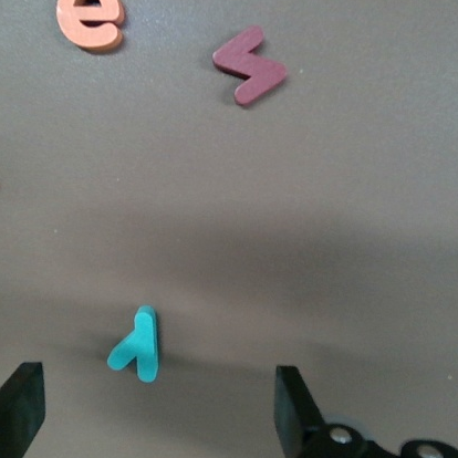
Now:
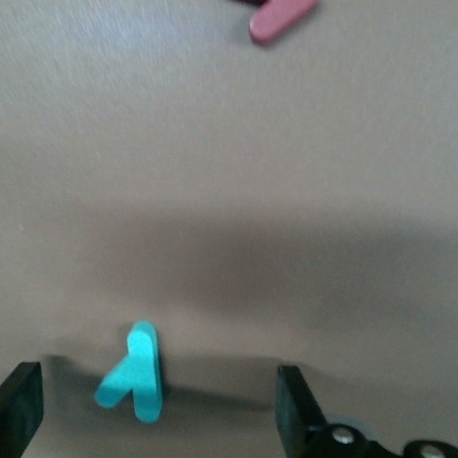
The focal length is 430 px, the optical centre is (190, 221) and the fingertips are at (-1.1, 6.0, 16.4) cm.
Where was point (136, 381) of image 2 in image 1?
[139, 350]
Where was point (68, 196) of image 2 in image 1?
[92, 209]
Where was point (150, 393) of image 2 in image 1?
[150, 360]
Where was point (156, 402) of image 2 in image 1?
[154, 367]
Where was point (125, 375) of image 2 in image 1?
[131, 346]
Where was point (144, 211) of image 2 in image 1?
[151, 222]
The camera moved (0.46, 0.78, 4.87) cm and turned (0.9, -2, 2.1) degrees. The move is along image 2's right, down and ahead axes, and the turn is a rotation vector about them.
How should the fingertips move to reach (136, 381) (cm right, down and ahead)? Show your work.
Same point in image 1: (139, 350)
Lens distortion: small
Without the rotation = (139, 350) rotated by (-0.9, 2, -2.1) degrees = (159, 358)
Parallax in x = 159 - 136 = 23 px
Pixels from centre = 159 - 190 = -31 px
Depth = (focal length × move right - pixels from centre × move ahead) / parallax = (430 × 0.46 - (-31) × 4.87) / 23 = (197.8 - (-150.97)) / 23 = 348.77 / 23 = 15.2 cm
Right of the camera = (x - centre x) × depth / focal length = (136 - 190) × 15.2 / 430 = -1.9 cm
Down from the camera = (y - centre y) × depth / focal length = (381 - 221) × 15.2 / 430 = 5.7 cm
From the fingertips = (right, down, depth) - fingertips = (-1.9, 5.7, 15.2) - (-1.1, 6.0, 16.4) = (-0.8, -0.3, -1.2) cm
Would the fingertips close on that exact spot? yes
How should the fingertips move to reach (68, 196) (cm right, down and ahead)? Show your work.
Same point in image 1: (92, 209)
Lens distortion: small
Without the rotation = (92, 209) rotated by (-0.9, 2, -2.1) degrees = (107, 219)
Parallax in x = 107 - 68 = 39 px
Pixels from centre = 107 - 190 = -83 px
Depth = (focal length × move right - pixels from centre × move ahead) / parallax = (430 × 0.46 - (-83) × 4.87) / 39 = (197.8 - (-404.21)) / 39 = 602.01 / 39 = 15.4 cm
Right of the camera = (x - centre x) × depth / focal length = (68 - 190) × 15.4 / 430 = -4.4 cm
Down from the camera = (y - centre y) × depth / focal length = (196 - 221) × 15.4 / 430 = -0.9 cm
From the fingertips = (right, down, depth) - fingertips = (-4.4, -0.9, 15.4) - (-1.1, 6.0, 16.4) = (-3.3, -6.9, -1.0) cm
Would the fingertips close on that exact spot? no
